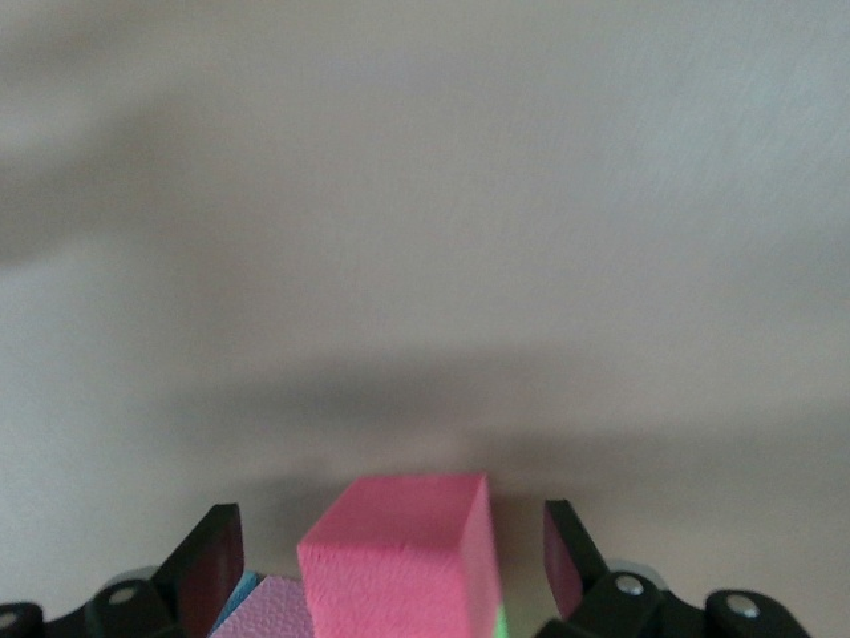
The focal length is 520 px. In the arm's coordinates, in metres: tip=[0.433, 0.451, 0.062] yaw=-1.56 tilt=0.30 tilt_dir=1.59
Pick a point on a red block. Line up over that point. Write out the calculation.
Red block: pixel (399, 558)
Spot straight below the gripper: (444, 442)
Offset right in the image ≈ 0.001 m
Offset up in the image ≈ -0.018 m
Image right, in the arm's axes = (cos(yaw), sin(yaw)) = (cos(-1.56), sin(-1.56)) = (0.011, -1.000)
Image up, in the arm's axes = (-sin(yaw), cos(yaw)) = (1.000, 0.011)
Move = offset right × image right + offset up × image up = 0.001 × (0.011, -1.000) + (-0.018) × (1.000, 0.011) = (-0.018, -0.001) m
Goal = tip + move = (0.433, 0.451) + (-0.018, -0.001) = (0.415, 0.450) m
Length of the move = √((-0.018)² + (-0.001)²) = 0.018 m
Already lined up (within 0.02 m)? 0.018 < 0.02, so yes
